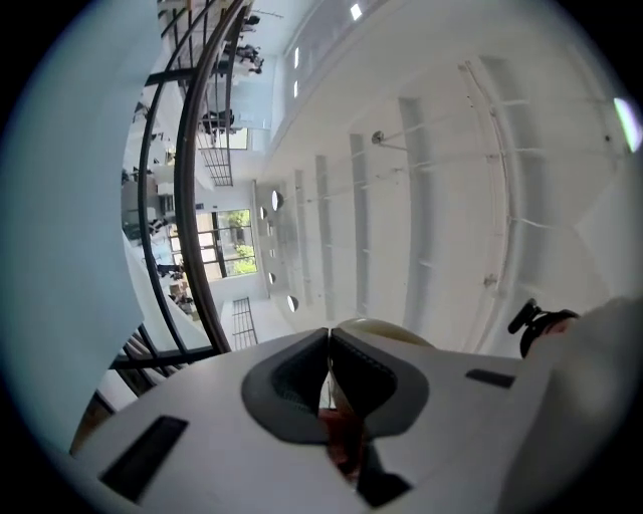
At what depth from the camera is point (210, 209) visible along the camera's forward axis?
5868 mm

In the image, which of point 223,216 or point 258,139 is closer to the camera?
point 258,139

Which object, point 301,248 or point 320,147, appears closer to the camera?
point 320,147

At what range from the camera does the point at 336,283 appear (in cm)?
457.1

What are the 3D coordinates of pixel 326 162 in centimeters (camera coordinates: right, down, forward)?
(6.2, -274.1, 401.6)

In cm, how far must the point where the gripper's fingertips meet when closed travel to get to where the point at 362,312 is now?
407.1

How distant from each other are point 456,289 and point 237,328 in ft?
21.345

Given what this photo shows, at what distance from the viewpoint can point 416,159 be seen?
1.911m

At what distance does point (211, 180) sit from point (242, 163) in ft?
5.452

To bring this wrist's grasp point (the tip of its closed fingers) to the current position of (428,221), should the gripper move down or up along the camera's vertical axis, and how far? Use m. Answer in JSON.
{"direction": "up", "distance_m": 0.584}

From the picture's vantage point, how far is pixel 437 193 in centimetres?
181.7

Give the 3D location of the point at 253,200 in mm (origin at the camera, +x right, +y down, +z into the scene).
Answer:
(-3319, -2622, 6553)

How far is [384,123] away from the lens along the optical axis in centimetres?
221.0

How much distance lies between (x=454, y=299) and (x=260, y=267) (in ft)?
23.393

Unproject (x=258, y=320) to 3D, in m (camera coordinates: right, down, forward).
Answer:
(-2.551, 2.562, 5.391)

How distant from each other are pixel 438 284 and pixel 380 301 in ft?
4.669

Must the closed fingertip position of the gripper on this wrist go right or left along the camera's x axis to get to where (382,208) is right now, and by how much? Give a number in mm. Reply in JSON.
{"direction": "right", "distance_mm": 1138}

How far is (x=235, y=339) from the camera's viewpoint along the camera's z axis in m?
4.445

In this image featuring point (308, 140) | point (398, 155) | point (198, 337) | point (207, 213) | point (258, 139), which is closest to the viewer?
point (198, 337)

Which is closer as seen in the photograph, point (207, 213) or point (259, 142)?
point (259, 142)

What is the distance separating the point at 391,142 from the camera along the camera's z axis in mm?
2161

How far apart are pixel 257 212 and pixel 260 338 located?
5.350m

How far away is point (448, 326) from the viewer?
1.880 metres

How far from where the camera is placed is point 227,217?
248.17 inches

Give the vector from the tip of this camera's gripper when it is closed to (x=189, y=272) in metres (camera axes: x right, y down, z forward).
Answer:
(-0.560, 0.017, 0.389)

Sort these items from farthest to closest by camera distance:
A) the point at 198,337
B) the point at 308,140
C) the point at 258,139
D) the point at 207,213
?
the point at 207,213 > the point at 258,139 > the point at 308,140 > the point at 198,337

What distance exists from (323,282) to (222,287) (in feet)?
15.823
